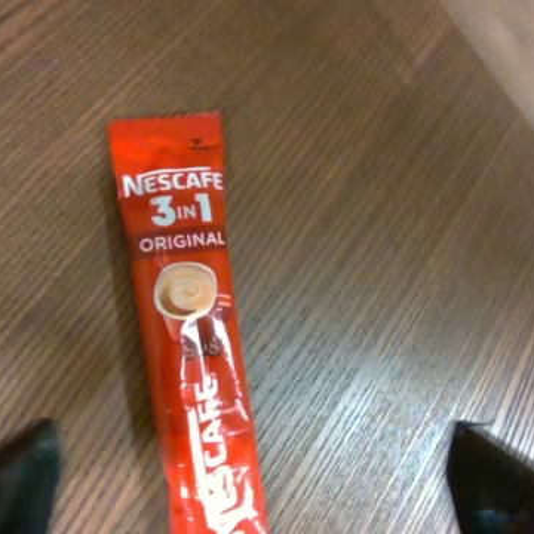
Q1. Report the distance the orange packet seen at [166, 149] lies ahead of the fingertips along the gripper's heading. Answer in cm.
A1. It's 7 cm.

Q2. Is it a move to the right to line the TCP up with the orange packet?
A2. No

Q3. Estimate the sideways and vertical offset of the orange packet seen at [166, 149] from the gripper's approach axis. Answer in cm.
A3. It's 3 cm to the left and 4 cm up.

